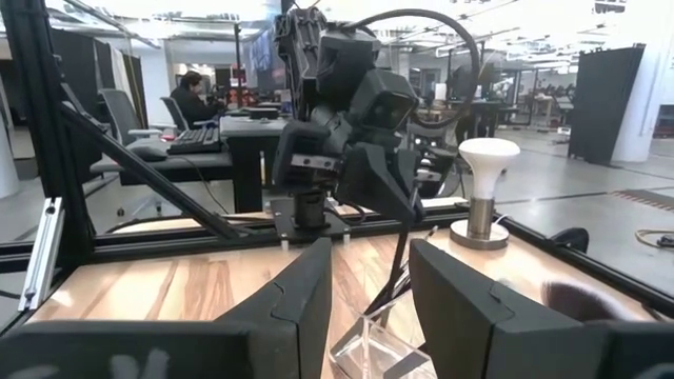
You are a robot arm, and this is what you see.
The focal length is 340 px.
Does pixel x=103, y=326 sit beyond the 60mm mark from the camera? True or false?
false
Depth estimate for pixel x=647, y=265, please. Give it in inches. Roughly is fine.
87in
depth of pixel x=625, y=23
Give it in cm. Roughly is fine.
442cm
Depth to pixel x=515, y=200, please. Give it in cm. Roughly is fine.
345cm
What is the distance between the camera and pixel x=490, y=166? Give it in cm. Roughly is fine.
55cm
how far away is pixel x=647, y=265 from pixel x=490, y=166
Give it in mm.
2492mm
